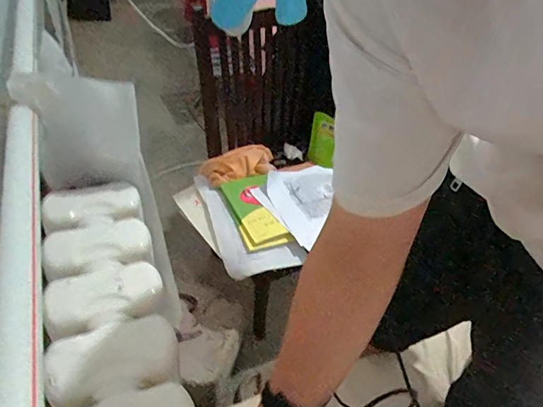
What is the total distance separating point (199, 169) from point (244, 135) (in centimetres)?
17.2

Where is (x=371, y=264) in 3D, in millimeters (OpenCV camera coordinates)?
(99, 60, 410)

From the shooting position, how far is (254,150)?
1.247 metres

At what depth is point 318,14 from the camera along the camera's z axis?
3.896 feet

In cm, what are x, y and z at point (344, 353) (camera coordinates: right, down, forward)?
(7.3, 15.0, 41.5)

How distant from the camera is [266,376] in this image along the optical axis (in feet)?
3.953

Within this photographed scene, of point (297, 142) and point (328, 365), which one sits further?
point (297, 142)

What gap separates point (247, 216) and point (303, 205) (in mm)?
159

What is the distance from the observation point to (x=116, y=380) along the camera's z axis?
0.304 metres

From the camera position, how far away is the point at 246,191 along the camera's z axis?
1125 mm

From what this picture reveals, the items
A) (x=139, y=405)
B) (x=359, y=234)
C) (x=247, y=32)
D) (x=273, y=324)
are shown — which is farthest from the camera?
(x=273, y=324)

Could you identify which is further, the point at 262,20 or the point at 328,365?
the point at 262,20

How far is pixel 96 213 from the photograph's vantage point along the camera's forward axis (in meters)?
0.429

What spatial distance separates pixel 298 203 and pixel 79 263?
797 mm

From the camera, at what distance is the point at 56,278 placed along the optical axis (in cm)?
35.5

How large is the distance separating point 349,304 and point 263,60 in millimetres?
903

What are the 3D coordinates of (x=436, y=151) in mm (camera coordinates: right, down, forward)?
(123, -39, 310)

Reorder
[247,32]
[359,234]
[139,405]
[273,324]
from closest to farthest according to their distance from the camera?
[139,405]
[359,234]
[247,32]
[273,324]

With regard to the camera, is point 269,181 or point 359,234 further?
point 269,181

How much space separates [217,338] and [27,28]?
0.807 meters

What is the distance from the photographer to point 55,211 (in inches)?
16.15

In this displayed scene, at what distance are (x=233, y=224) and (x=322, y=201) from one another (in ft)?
0.827

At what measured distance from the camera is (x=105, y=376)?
0.998 ft
